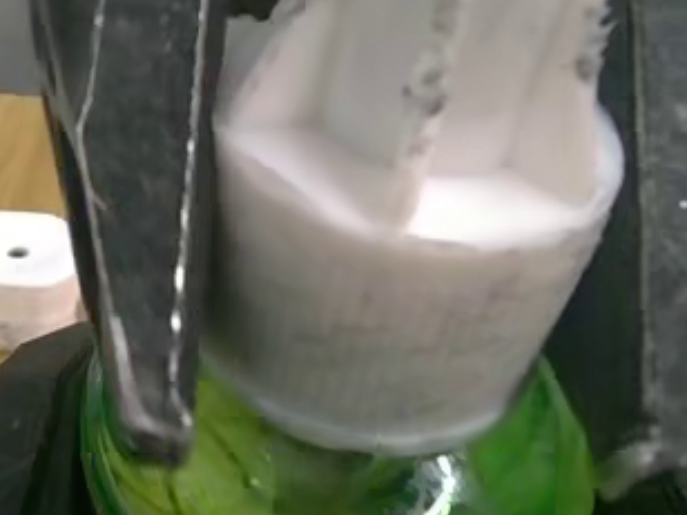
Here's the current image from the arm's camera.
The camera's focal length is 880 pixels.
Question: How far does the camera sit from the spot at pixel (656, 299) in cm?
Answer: 5.8 cm or so.

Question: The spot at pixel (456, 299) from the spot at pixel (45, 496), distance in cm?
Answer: Somewhere around 3.2 cm.

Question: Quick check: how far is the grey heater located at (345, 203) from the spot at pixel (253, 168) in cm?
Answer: There isn't a grey heater in this view.

